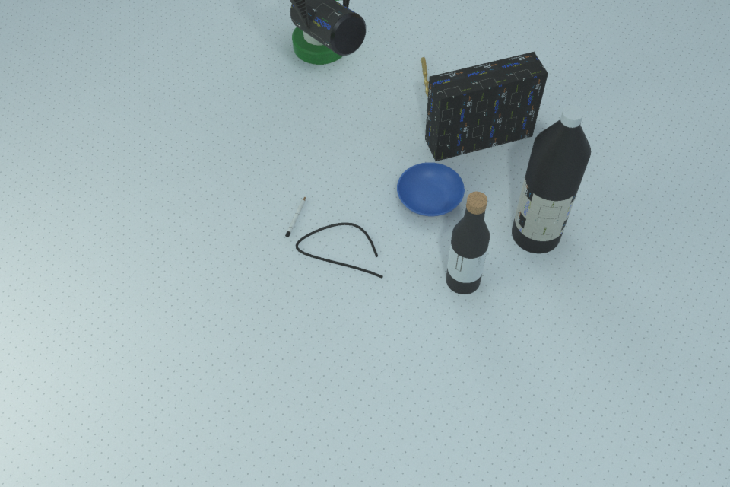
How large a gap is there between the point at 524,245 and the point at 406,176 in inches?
10.04

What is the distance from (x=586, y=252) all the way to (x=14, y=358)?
99.3cm

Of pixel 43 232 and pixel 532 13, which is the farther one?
pixel 532 13

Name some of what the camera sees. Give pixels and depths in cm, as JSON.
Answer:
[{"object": "pen", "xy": [295, 218], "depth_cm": 134.9}, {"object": "can", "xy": [332, 25], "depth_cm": 108.3}]

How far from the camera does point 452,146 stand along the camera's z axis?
140.3 cm

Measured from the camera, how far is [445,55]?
159.0cm

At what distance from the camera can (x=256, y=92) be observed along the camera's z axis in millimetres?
1541

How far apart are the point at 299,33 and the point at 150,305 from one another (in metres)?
0.686

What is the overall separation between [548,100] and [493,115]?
0.686 ft

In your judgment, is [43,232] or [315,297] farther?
[43,232]

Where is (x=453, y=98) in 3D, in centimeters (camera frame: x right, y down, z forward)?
(15.6, -25.5, 129.3)

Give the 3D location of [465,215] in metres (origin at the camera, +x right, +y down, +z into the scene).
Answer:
(0.153, -0.042, 1.112)

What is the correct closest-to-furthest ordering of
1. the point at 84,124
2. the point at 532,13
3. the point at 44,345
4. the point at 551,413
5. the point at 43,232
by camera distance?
the point at 551,413
the point at 44,345
the point at 43,232
the point at 84,124
the point at 532,13

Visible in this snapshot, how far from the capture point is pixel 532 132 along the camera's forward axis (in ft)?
4.743

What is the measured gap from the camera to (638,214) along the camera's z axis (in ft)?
4.420

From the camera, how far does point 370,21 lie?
1.657 meters

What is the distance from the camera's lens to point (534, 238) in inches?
49.94

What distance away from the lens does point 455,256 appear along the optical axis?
3.865 ft
